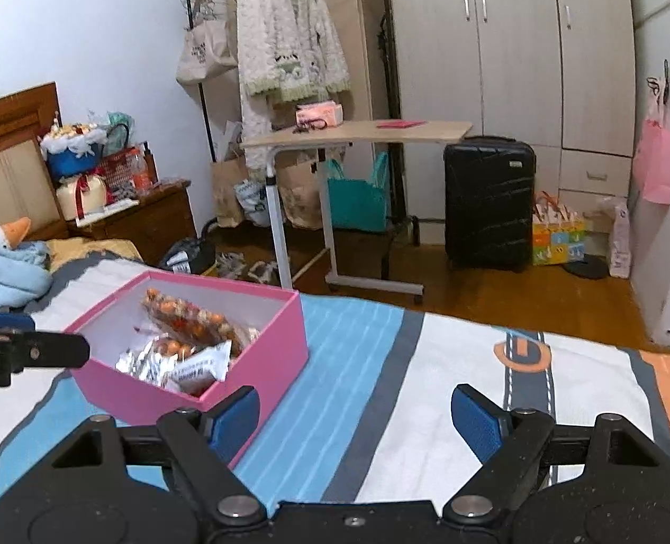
Prompt: So is the spot at pixel column 371, row 55 further from the camera than 9 ft, would you say? Reply YES or NO.
Response: NO.

Prompt: The spot at pixel column 491, row 83 vs the spot at pixel column 69, row 133, which is nearer the lens? Tell me briefly.
Response: The spot at pixel column 69, row 133 sits closer.

Prompt: what is distance of the spot at pixel column 329, row 13 to the camera
In feet, please. A rough figure will do. Tell me briefly.
Response: I'd estimate 5 ft.

Prompt: Guess how far the spot at pixel column 103, row 28 is from the lens. In feet, please. A rough figure will do. Tell me briefly.
Response: Its depth is about 4 ft.

Prompt: Can you estimate how far the spot at pixel column 69, row 133 is from the spot at pixel column 491, row 83 (feet)? A rough figure will do. Tell me briefly.
Response: I get 5 ft.

Prompt: Which is closer: the spot at pixel column 25, row 357, the spot at pixel column 280, row 377? Tell me briefly.
Response: Looks like the spot at pixel column 25, row 357.

